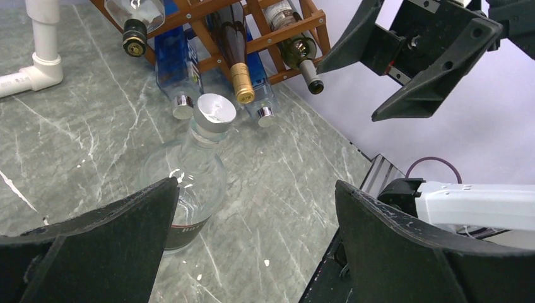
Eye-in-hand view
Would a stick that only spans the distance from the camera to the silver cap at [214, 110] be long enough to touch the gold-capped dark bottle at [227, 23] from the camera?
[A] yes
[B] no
[B]
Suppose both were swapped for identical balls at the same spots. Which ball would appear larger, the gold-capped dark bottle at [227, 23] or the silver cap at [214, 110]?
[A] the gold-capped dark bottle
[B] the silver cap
[B]
